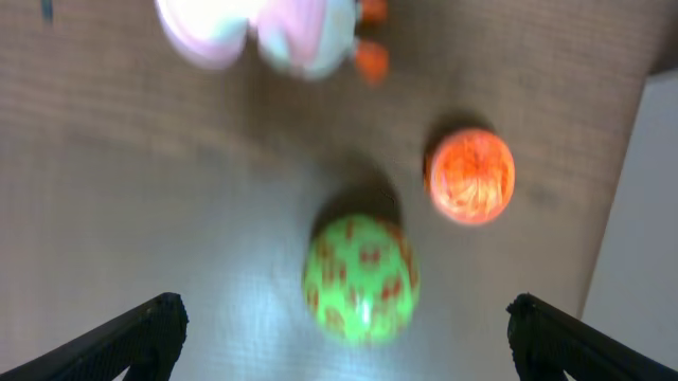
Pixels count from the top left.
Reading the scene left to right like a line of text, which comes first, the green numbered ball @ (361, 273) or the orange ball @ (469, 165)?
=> the green numbered ball
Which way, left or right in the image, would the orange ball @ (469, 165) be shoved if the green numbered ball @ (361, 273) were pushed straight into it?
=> right
